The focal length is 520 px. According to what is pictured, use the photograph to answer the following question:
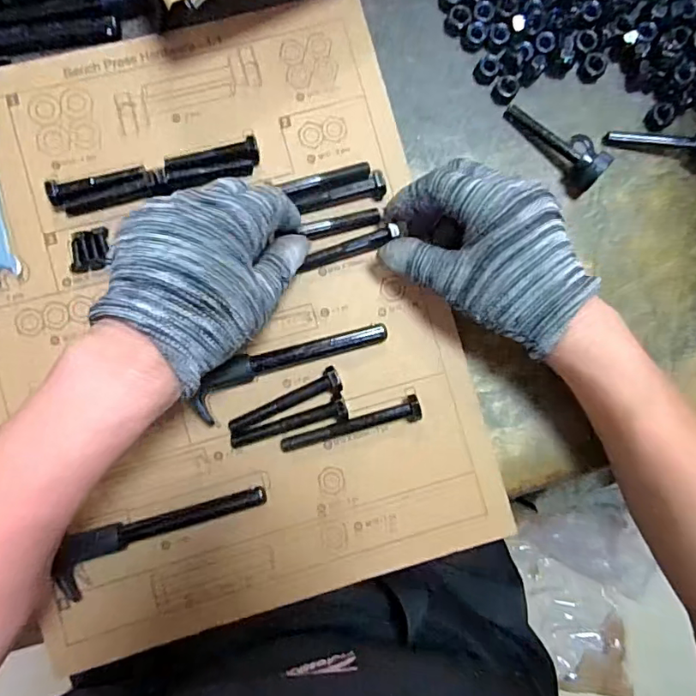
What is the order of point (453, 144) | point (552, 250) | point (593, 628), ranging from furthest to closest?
1. point (593, 628)
2. point (453, 144)
3. point (552, 250)

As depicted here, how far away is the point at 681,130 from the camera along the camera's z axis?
37.0cm

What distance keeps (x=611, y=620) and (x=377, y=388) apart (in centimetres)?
107.6

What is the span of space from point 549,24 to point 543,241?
18.2 cm

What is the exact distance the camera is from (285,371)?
341 millimetres

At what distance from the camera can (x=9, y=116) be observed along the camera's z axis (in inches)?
13.31

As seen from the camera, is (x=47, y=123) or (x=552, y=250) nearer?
(x=552, y=250)

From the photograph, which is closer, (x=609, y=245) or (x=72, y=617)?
(x=72, y=617)

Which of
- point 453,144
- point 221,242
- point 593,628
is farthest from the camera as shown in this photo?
point 593,628

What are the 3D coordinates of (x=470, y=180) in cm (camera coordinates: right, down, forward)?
(6.7, -9.2, 28.9)

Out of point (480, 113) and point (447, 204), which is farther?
point (480, 113)

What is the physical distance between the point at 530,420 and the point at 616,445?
2.27 inches

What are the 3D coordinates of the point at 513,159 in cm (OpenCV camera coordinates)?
(11.5, -13.1, 36.4)

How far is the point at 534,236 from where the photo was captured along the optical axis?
28.3 centimetres

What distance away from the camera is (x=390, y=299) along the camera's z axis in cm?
34.8

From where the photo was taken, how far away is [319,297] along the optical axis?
0.35 metres

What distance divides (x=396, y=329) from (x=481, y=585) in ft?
0.78

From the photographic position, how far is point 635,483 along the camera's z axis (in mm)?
312

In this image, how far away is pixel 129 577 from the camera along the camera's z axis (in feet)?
1.07

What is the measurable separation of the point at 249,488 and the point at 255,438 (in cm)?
3.1

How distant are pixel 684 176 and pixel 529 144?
0.11m

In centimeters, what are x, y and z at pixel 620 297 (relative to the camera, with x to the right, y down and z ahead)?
(18.9, -3.5, 36.3)

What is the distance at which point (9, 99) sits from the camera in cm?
33.9
